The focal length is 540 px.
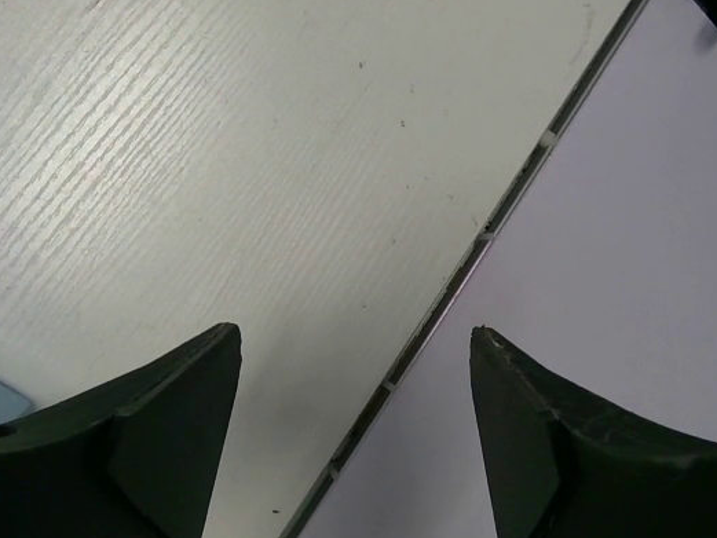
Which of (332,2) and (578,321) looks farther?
(578,321)

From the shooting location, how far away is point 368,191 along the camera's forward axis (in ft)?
0.89

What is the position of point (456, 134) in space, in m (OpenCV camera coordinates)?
(0.051, -0.071, 0.282)

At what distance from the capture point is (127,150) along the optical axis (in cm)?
24.3

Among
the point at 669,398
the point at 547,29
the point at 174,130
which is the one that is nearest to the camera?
the point at 174,130

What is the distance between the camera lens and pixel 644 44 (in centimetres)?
30.8

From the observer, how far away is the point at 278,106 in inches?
10.17

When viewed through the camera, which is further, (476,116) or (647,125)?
(647,125)

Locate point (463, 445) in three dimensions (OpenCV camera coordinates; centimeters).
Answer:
(5.7, 9.6, 29.0)

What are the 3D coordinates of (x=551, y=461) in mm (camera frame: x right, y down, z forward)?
(29, 29, 80)

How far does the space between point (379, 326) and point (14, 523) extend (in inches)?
8.77

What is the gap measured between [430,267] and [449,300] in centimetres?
2.1

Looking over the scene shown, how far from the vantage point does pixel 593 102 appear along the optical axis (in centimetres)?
30.1

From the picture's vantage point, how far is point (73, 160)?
23.7cm

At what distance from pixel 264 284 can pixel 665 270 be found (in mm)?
237

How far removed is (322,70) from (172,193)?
9.2cm

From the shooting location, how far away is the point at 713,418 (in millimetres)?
336

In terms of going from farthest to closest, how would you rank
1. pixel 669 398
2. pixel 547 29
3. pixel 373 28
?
pixel 669 398 → pixel 547 29 → pixel 373 28

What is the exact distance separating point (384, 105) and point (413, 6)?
0.05 metres

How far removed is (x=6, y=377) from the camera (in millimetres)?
235

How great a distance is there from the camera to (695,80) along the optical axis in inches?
12.54

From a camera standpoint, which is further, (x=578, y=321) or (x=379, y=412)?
(x=578, y=321)

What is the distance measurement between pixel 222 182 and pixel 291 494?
157mm
